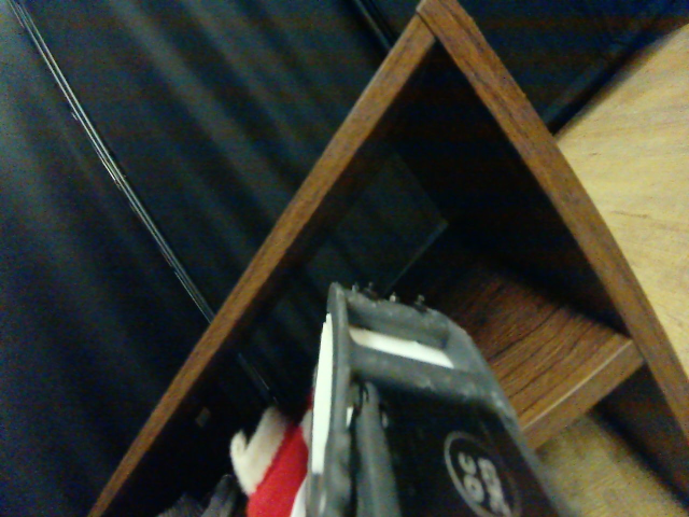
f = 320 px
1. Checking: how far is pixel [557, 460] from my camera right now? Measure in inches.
10.6 in
